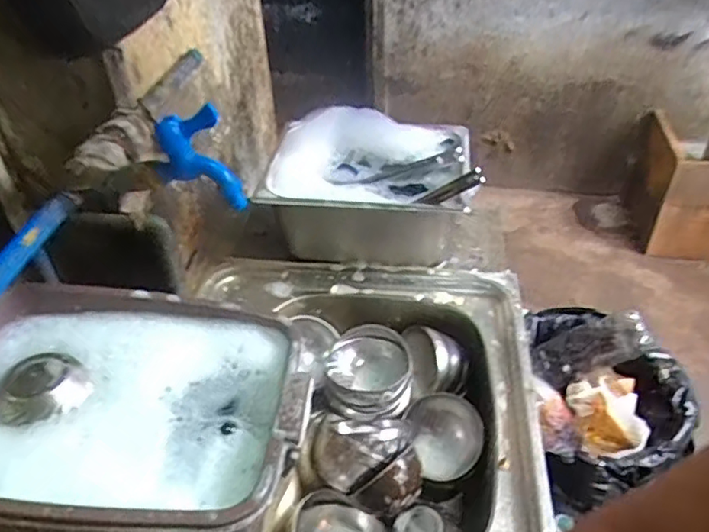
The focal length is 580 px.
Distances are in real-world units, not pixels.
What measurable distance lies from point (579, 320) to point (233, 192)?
91.8 cm

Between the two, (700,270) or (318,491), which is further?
(700,270)

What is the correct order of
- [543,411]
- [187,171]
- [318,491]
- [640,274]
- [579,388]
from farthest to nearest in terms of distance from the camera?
[640,274] > [579,388] > [543,411] > [318,491] > [187,171]

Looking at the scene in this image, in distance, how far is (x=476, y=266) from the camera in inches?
36.57

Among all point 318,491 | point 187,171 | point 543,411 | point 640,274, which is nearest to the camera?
point 187,171

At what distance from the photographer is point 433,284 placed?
89.4 cm

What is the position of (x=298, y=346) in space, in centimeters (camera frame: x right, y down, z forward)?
(-5.5, 7.9, 57.0)

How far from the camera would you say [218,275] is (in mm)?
898

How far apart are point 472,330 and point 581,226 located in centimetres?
144.7

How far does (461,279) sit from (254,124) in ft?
1.82

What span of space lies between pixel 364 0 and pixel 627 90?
100.8cm

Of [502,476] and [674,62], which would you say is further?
[674,62]

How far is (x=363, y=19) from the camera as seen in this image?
1.94 meters

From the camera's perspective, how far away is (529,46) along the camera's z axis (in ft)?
6.58

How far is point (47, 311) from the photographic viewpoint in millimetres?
603

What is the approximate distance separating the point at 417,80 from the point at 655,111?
2.963ft

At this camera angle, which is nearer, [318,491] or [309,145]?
[318,491]

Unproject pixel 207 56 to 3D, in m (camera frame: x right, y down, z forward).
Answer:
(-0.235, -0.336, 0.932)

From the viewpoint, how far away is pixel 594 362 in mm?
1176

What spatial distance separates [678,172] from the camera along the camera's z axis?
70.05 inches

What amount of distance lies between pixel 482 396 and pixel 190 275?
0.48 meters

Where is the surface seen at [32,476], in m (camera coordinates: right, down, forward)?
(-0.265, 0.173, 0.477)

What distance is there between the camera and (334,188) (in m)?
0.89
